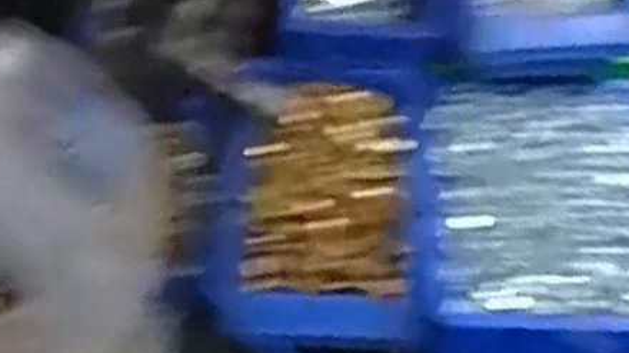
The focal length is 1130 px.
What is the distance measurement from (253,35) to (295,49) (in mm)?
30

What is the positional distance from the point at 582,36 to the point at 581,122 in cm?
6.2

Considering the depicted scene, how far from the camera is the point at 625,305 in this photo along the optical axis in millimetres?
623

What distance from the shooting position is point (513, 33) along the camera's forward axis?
2.363ft

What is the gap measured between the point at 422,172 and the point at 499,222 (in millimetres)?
54

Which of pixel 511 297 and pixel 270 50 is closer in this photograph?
pixel 511 297

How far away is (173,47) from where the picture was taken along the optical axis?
2.174 feet

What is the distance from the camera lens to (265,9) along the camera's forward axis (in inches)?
28.14

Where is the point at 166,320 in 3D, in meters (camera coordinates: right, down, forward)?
(-0.083, 0.081, 0.635)

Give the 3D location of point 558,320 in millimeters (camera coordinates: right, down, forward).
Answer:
(130, 77, 613)

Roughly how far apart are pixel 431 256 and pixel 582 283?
0.271 ft

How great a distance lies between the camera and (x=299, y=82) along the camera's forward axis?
2.325 feet

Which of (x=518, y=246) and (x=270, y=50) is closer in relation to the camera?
(x=518, y=246)

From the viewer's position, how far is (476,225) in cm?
64.1

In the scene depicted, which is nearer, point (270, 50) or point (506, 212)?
point (506, 212)

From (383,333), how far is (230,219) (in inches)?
4.28

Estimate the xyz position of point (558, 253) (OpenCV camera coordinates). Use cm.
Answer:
(13.4, 4.2, 63.3)

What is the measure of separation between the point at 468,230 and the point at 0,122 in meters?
0.264

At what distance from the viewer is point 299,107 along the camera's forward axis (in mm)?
690

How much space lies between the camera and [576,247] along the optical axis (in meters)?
0.635

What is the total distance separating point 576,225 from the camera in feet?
2.112
